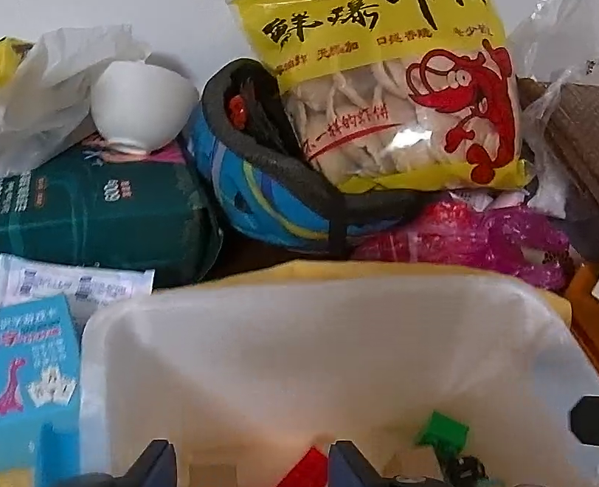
Query: For my depth test, please say which of point (x=116, y=68) and point (x=266, y=38) is the farther object.
Result: point (x=266, y=38)
Query: Point (x=355, y=356) and point (x=341, y=10): which is further from the camera?
Result: point (x=341, y=10)
Query: Please report the distance between the lens and point (x=234, y=325). (in cm)
Result: 28.9
Query: Estimate how far from the lens point (x=261, y=460) is. (in cm)
Result: 34.9
Query: the depth at point (x=26, y=486) in cm?
Result: 30.1
Query: Estimate the real-world distance between point (x=26, y=486) and point (x=116, y=68). (in cm)
Result: 33.6
